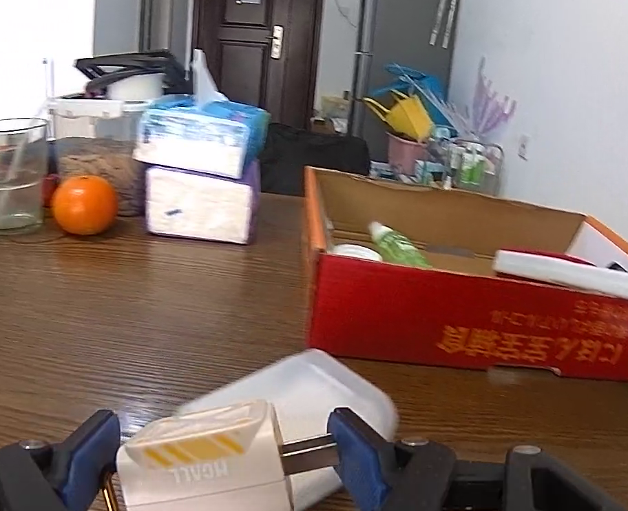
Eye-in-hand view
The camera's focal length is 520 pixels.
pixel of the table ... x=22, y=329
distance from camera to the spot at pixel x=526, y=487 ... 0.081 m
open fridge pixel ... can't see any open fridge
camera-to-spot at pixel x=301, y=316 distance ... 0.381 m
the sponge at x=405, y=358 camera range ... not visible
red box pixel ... x=469, y=329
